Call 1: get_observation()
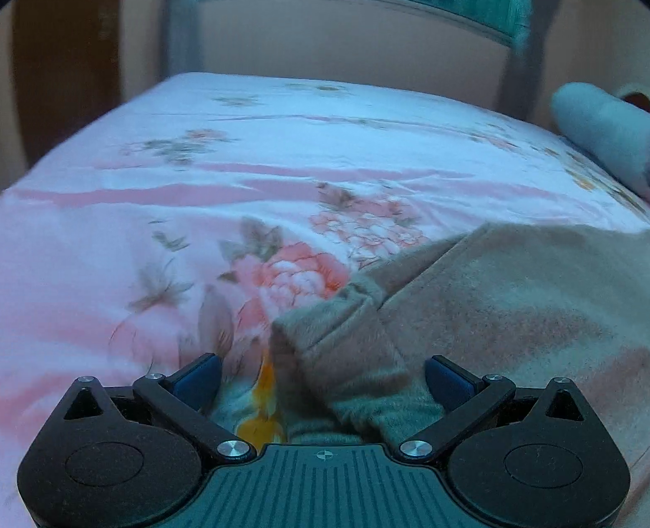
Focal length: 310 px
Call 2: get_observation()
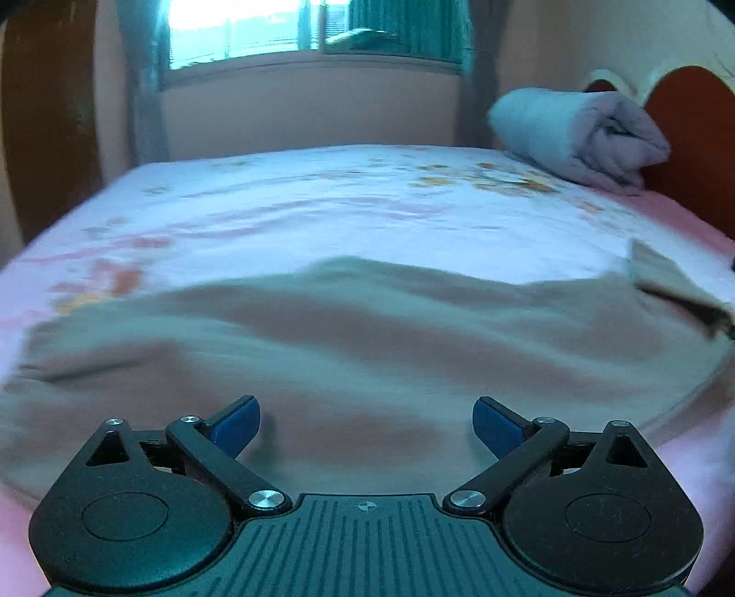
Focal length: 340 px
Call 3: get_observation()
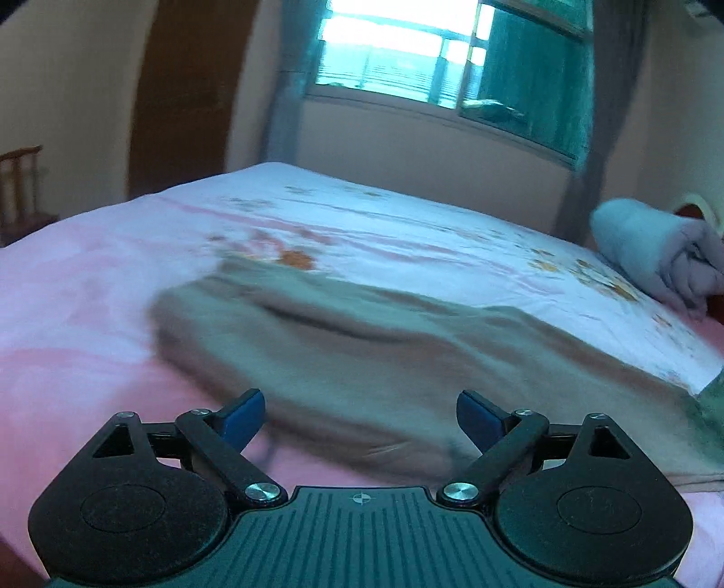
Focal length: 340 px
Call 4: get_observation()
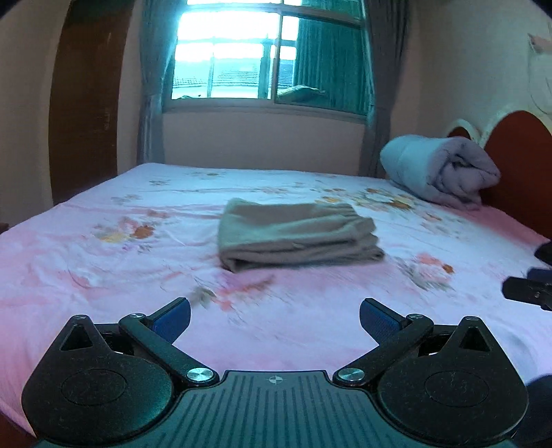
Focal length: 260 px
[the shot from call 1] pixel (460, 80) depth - 1254 mm
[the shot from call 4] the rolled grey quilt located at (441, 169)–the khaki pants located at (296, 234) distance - 875 mm
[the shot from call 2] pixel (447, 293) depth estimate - 275 mm
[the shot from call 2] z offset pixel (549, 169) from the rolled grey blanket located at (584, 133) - 207 mm
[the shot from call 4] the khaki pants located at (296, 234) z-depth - 444 mm
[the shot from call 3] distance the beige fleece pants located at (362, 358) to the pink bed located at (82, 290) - 280 mm
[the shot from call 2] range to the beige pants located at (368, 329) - 235 mm
